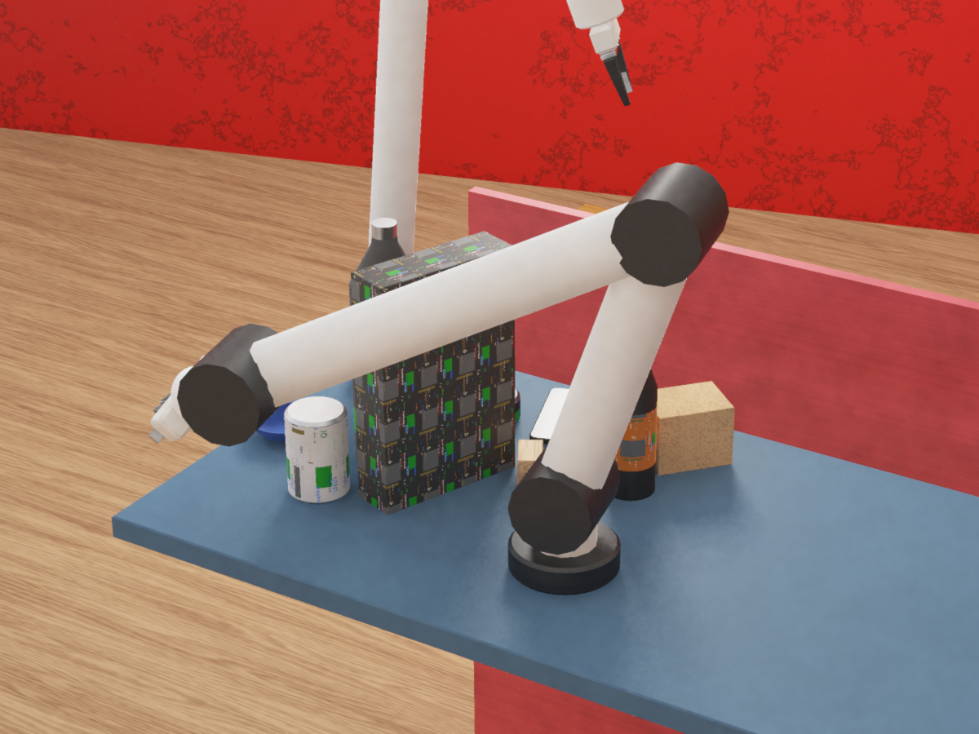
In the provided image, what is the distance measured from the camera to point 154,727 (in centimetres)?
398.0

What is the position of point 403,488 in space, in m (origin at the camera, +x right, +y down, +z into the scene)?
(-0.101, 0.144, 2.794)

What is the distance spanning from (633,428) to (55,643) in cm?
176.7

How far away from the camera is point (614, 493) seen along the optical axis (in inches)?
105.11

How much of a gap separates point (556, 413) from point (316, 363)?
58.1cm

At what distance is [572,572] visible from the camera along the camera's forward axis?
261.7 cm

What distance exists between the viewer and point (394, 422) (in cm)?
274.8

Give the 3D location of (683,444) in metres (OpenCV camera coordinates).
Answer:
(0.234, 0.093, 2.865)

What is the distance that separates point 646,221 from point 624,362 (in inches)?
6.90

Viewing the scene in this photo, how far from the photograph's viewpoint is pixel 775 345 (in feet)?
10.409

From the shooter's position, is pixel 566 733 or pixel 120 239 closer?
pixel 566 733

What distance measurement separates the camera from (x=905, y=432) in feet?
10.224

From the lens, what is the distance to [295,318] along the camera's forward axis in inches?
213.02

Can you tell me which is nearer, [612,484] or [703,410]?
[612,484]

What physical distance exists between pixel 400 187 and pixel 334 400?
0.315m

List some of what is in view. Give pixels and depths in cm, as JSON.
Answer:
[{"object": "can", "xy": [317, 450], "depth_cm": 278.2}]

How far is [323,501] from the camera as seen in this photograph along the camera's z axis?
9.229ft

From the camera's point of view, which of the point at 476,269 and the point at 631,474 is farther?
the point at 631,474
